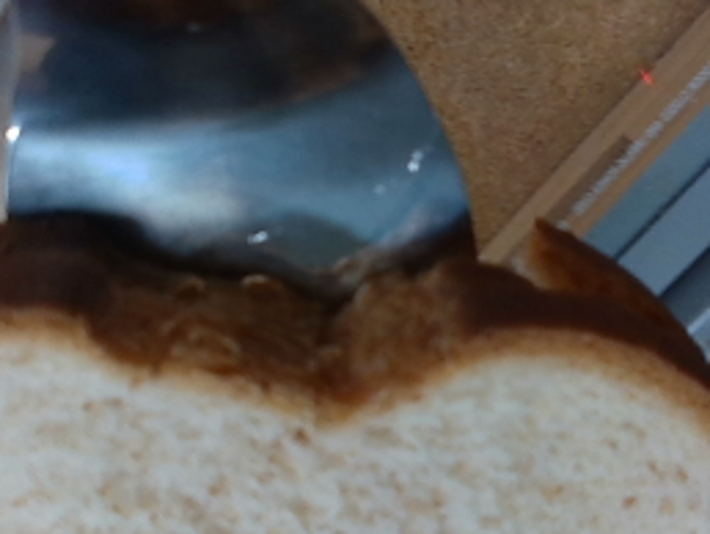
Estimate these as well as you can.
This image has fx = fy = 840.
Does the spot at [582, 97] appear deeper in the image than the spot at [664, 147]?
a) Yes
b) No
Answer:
a) Yes
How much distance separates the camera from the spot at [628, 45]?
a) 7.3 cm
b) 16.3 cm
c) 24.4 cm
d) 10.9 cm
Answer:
c) 24.4 cm
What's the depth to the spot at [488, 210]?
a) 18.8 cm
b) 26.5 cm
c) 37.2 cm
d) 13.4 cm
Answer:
b) 26.5 cm
